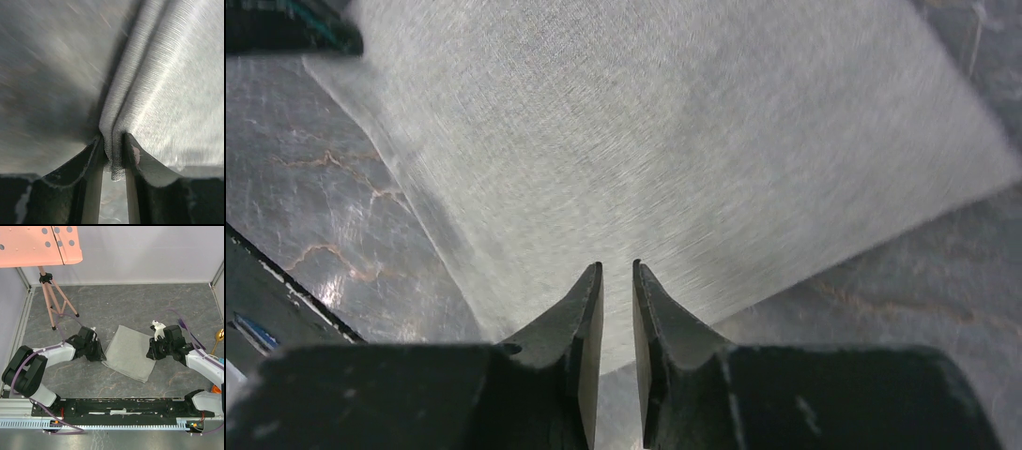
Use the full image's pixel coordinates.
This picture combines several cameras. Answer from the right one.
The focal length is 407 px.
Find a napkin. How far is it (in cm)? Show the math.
Pixel: (649, 123)
Edges: (400, 187), (1003, 187)
Span in the image = 1003 - 400 = 603 px
Real span: about 29.6 cm
Depth = focal length * real span / span in the image = 407 * 29.6 / 603 = 20.0 cm
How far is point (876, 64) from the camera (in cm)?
15.5
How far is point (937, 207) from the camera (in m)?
0.156
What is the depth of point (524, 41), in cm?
20.4
